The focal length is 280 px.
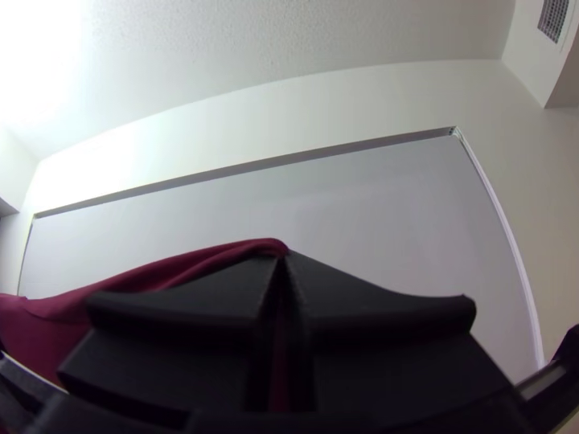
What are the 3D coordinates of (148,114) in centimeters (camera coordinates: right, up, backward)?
(-61.4, 43.0, -102.6)

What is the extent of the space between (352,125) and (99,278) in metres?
0.973

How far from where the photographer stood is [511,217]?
0.636 meters

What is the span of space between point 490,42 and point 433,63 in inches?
12.80

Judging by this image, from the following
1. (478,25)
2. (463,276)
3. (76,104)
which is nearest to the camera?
(463,276)

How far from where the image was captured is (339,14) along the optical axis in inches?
29.18

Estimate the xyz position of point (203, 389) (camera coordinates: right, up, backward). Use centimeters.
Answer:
(-1.2, -2.5, -3.2)

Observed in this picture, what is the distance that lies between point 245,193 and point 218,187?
0.093 meters

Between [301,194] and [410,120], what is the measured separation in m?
0.450

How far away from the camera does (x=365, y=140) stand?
802 millimetres

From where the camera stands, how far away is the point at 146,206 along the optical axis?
2.697ft

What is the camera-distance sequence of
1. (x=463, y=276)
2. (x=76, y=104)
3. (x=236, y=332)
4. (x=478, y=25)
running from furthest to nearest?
1. (x=76, y=104)
2. (x=478, y=25)
3. (x=463, y=276)
4. (x=236, y=332)

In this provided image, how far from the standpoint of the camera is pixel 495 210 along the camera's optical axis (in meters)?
0.658

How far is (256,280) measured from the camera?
2.63 inches

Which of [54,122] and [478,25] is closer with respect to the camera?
[478,25]

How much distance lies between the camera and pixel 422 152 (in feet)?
2.537

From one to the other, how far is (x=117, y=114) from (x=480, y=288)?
1475mm

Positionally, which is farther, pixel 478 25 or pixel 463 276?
pixel 478 25

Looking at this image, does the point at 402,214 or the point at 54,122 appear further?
the point at 54,122

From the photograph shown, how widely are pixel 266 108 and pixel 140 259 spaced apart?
660 millimetres

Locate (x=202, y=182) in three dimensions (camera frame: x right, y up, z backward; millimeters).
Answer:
(-273, 103, -831)

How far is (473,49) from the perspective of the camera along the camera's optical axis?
835mm

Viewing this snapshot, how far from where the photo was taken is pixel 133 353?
0.118 ft
